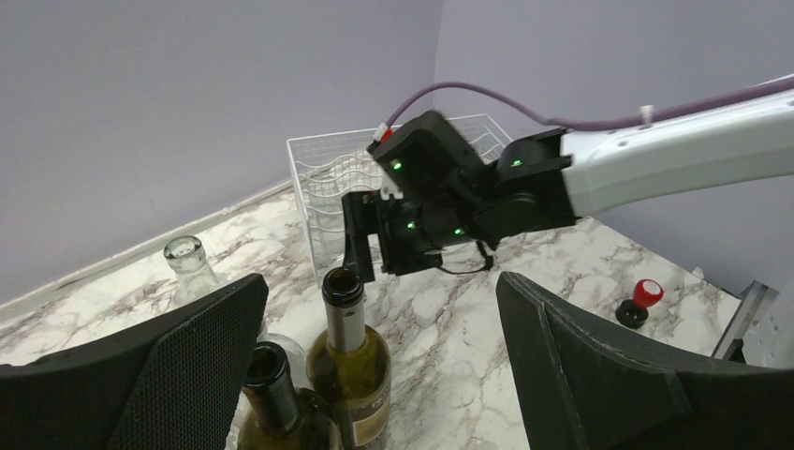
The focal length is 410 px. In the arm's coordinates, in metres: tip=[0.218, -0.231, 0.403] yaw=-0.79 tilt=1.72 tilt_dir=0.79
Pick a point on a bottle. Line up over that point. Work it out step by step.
Bottle: pixel (348, 365)
Spot straight below the gripper: below the picture
Error right in the picture ≈ -0.024 m
Error up in the picture ≈ 0.071 m
Picture right, in the arm's axes = (cos(yaw), sin(yaw)) = (cos(-0.79), sin(-0.79)) = (0.704, -0.710)
Picture up, in the arm's axes = (-sin(yaw), cos(yaw)) = (0.710, 0.704)
Move = error right × picture right + error up × picture up = -0.024 × (0.704, -0.710) + 0.071 × (0.710, 0.704) = (0.034, 0.067) m
Goal = tip + move = (0.218, -0.231) + (0.034, 0.067) = (0.252, -0.164) m
Distance to move = √(0.034² + 0.067²) = 0.075 m
Lined up already (within 0.02 m)? 0.075 ≥ 0.02, so no
